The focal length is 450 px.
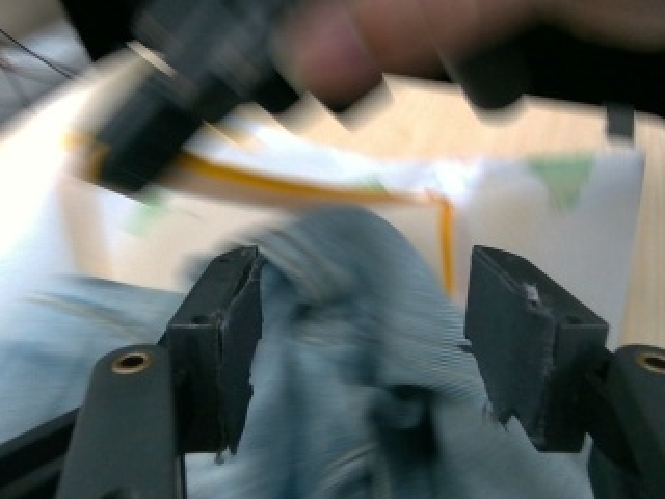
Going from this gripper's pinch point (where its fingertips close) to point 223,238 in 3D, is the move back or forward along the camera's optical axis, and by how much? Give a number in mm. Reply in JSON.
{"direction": "forward", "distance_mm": 216}

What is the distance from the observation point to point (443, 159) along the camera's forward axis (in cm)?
37.5

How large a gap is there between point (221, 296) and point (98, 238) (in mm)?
304

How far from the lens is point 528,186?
8.40 inches

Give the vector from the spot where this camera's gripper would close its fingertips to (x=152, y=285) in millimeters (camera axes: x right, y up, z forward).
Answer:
(-131, -17, 192)

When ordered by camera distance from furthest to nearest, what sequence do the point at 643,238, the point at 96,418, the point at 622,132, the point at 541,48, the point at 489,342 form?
the point at 541,48
the point at 622,132
the point at 643,238
the point at 489,342
the point at 96,418

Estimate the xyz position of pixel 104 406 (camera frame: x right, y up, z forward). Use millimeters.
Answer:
(-30, -21, 59)

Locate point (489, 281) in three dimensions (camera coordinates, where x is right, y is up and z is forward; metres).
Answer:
(0.032, -0.007, 0.092)

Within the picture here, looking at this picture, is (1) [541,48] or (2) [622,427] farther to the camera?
(1) [541,48]

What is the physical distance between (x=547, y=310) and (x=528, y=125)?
0.370 meters

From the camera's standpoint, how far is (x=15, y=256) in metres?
0.335

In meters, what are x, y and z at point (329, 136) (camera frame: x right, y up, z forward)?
(-0.003, 0.103, 0.410)

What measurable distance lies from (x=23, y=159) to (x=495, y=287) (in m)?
0.477

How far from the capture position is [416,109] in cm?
42.9

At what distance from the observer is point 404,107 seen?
0.433 meters

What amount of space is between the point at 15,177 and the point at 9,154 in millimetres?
44

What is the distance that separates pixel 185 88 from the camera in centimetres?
12.0

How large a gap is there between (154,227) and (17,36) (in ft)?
4.881

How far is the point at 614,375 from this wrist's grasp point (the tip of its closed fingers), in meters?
0.059

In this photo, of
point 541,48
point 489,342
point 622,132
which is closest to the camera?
point 489,342

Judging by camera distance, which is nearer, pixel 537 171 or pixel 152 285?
pixel 537 171

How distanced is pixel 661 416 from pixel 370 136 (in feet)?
1.220

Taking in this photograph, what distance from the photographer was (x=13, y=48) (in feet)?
4.540

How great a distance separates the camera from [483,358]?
94mm

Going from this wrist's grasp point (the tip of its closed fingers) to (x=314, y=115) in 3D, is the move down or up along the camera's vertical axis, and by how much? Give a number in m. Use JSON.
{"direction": "up", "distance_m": 0.137}

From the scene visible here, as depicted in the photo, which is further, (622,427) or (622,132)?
(622,132)

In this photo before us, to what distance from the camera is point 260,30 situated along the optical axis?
0.118 m
